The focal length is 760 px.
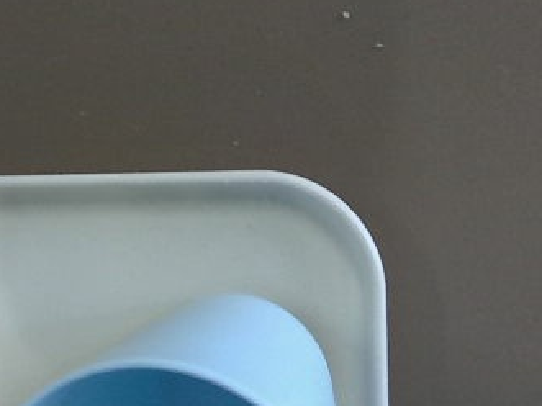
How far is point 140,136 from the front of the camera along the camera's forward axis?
0.226 m

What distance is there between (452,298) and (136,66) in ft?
0.378

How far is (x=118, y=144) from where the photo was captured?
0.227 meters

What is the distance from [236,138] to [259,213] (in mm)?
23

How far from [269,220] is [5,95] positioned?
89 millimetres

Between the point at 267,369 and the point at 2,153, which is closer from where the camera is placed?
the point at 267,369

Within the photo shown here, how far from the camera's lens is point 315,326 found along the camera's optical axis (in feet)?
0.745

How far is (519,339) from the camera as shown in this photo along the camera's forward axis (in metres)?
0.223

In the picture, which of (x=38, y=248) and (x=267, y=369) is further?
(x=38, y=248)

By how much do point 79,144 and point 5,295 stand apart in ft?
0.174

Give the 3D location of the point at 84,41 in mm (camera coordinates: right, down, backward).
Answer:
(-56, -48, -224)

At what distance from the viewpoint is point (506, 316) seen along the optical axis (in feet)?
0.731

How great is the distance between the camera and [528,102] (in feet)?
0.699

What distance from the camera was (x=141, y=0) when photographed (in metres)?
0.220

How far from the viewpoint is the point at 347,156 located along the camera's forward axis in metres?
0.220

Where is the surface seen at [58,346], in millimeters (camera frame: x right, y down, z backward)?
(-66, 44, -238)

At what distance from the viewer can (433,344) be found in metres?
0.226

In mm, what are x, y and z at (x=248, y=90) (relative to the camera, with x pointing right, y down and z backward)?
(-7, -33, -221)

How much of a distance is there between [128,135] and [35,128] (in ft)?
0.097
